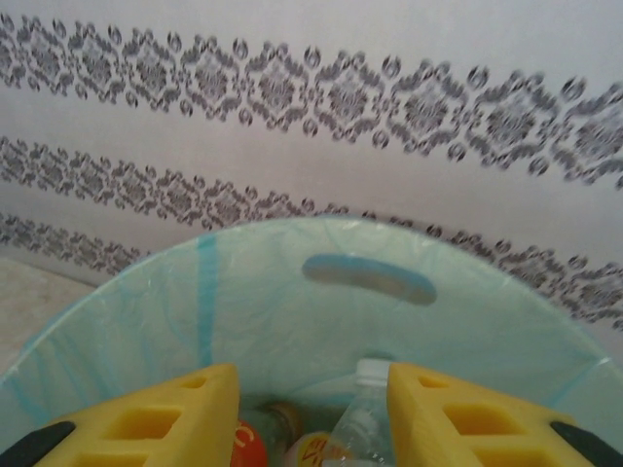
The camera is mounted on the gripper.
Shifting my gaze from the white cap near x=373, y=370 to the bottle near x=269, y=428 in this shot, do my eyes move left or right? Answer in JSON.
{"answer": "left"}
Tallying items from right to left across the image, does the bottle near x=269, y=428 get tallied before the white cap near x=373, y=370? Answer in JSON.
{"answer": "no"}
